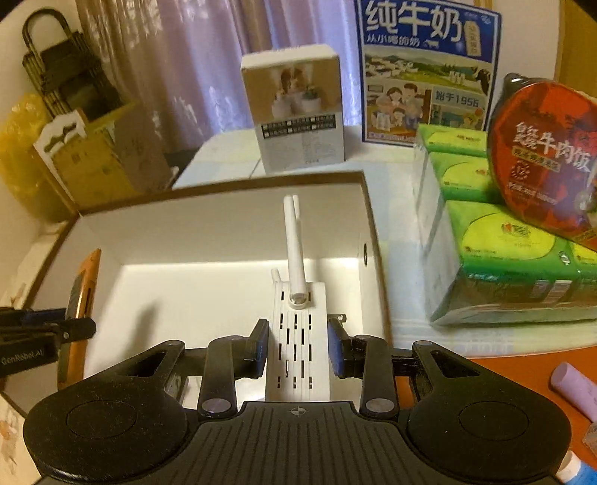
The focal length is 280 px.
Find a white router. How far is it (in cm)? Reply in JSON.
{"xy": [297, 374], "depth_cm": 11.8}
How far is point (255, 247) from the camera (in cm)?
31.2
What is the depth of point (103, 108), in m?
1.227
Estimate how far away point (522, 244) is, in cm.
17.9
